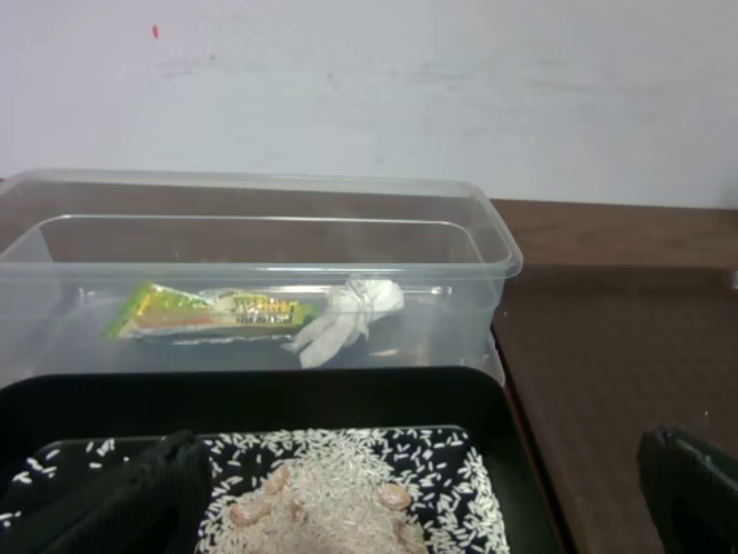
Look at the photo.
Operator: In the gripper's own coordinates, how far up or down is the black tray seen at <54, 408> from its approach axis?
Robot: The TCP, moving up or down in the gripper frame to center on the black tray seen at <54, 408>, needs to go 0.105 m down.
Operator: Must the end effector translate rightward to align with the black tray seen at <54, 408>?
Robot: no
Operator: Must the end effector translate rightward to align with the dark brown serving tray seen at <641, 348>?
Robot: yes
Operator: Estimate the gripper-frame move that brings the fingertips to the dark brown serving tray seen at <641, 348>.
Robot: Move 0.170 m right, 0.147 m down and 0.252 m forward.
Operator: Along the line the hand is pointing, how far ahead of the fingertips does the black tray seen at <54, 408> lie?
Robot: Around 0.133 m forward.
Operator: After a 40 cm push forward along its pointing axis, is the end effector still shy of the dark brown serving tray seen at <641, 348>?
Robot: no
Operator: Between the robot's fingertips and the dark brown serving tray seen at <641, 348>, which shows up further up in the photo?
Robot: The dark brown serving tray seen at <641, 348> is further up in the photo.
